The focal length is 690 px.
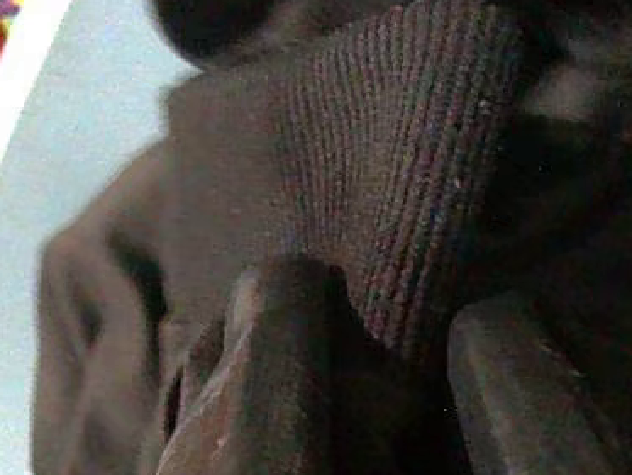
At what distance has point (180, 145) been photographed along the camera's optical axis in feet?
0.450

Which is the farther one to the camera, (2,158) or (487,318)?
(2,158)

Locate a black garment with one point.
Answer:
(409, 158)

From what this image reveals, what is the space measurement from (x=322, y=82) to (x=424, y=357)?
44 mm

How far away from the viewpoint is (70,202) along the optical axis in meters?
0.248

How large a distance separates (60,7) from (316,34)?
0.148m

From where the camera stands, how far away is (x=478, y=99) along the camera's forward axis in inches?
3.54

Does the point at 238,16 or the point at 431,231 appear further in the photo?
the point at 238,16

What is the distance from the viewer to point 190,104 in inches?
5.27

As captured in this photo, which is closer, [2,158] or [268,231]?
[268,231]

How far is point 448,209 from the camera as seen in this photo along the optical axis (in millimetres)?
90

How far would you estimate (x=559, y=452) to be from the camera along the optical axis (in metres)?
0.060

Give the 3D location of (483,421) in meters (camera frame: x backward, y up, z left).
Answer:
(-0.067, -0.018, -0.016)

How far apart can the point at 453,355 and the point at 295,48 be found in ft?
0.195

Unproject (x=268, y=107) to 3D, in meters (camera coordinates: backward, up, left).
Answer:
(-0.114, 0.021, 0.008)

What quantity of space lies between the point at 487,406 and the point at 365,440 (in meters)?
0.018

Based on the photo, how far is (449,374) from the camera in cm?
8.1

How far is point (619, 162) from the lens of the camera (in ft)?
0.359
